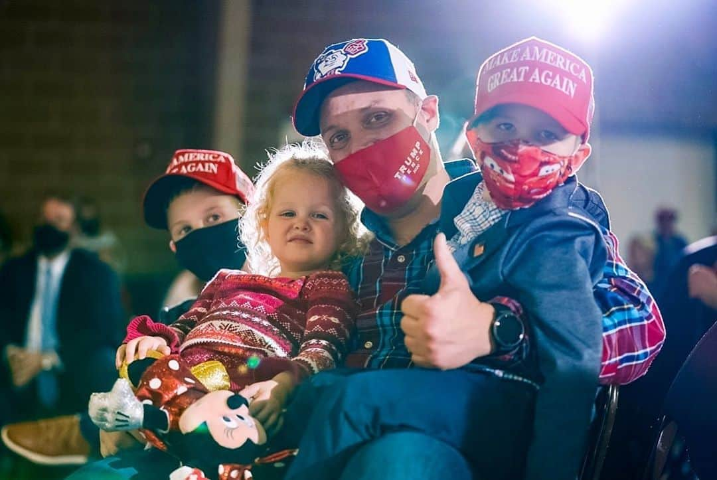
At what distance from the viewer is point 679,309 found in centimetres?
170

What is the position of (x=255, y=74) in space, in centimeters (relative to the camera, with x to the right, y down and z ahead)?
(-61, -99, 530)

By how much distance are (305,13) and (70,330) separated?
2.60m

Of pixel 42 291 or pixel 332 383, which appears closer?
pixel 332 383

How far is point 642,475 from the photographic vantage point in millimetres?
1437

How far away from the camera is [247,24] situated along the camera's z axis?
16.5 ft

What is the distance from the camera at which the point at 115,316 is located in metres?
3.67

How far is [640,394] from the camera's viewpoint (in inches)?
59.2

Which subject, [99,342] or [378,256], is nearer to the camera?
[378,256]

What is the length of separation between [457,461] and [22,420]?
339 cm

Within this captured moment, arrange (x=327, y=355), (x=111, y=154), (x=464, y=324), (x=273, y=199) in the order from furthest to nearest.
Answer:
(x=111, y=154) > (x=273, y=199) > (x=327, y=355) > (x=464, y=324)

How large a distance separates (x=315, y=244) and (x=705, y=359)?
27.2 inches

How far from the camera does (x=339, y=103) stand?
1528 millimetres

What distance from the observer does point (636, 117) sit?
16.3 ft

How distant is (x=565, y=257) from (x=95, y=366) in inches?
111

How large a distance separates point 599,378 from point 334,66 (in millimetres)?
673

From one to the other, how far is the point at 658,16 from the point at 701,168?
248 cm

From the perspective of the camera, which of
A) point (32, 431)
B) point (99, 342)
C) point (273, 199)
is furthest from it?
point (99, 342)

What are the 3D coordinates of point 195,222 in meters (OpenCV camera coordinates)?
(-0.33, -0.04, 1.81)

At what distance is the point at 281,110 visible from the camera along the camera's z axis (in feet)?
17.7

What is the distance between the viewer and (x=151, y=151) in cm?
554

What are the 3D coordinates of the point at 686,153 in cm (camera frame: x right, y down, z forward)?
(174, -46, 473)

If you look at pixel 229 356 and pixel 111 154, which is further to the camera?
pixel 111 154
